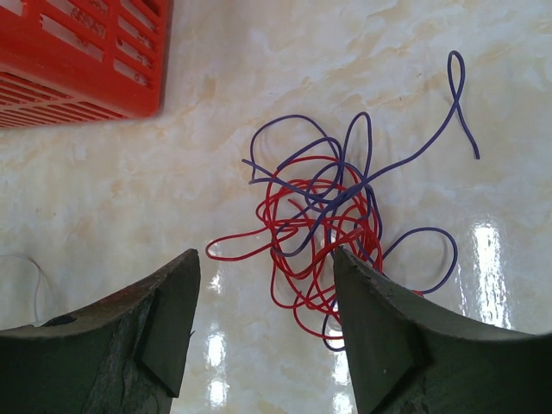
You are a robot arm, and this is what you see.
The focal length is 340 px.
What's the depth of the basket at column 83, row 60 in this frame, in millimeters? 189
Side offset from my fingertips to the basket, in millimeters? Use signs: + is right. -105
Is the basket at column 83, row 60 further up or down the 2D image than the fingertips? up
